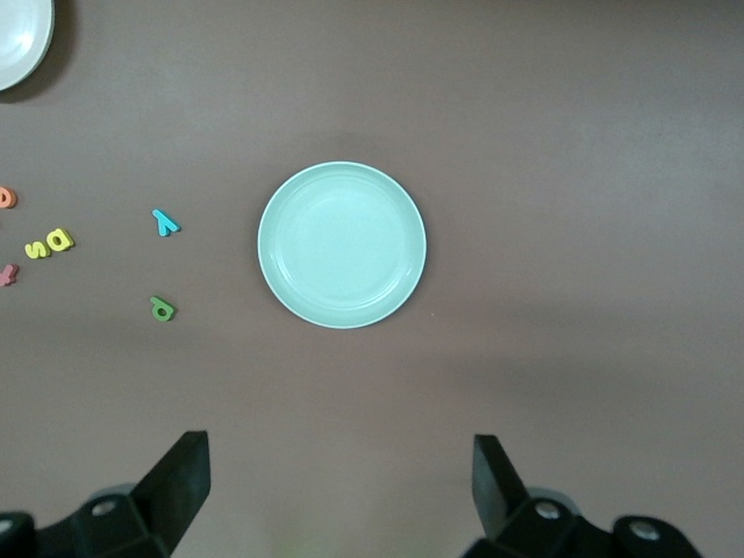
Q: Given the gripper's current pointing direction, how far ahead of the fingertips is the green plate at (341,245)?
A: 15.6 inches
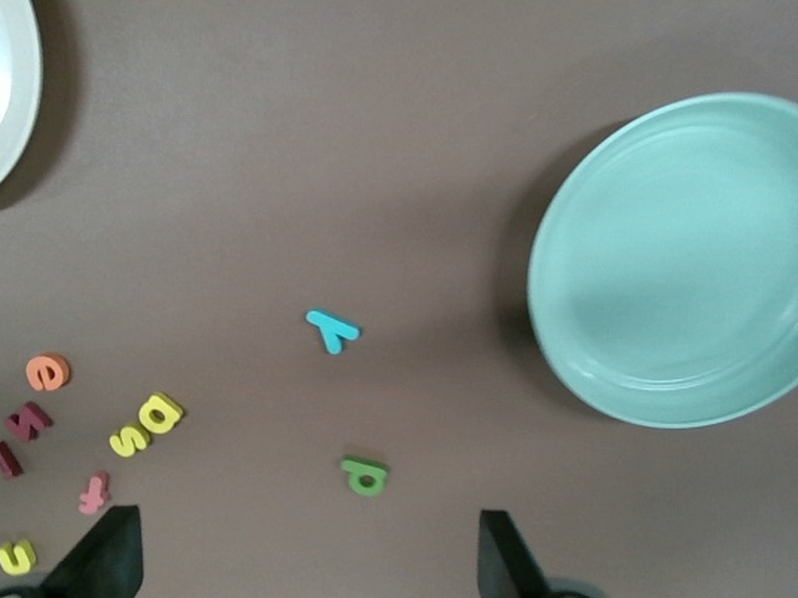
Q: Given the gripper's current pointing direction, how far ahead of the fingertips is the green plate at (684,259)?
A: 7.6 inches
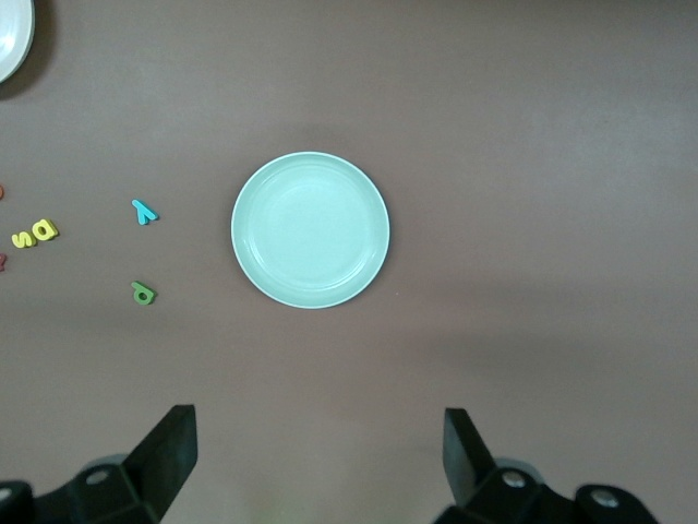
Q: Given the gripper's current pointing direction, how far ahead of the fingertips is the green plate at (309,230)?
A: 15.6 inches
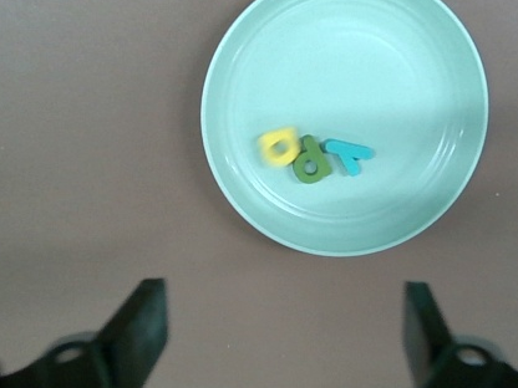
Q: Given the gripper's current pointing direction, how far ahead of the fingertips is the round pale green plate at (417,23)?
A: 7.2 inches
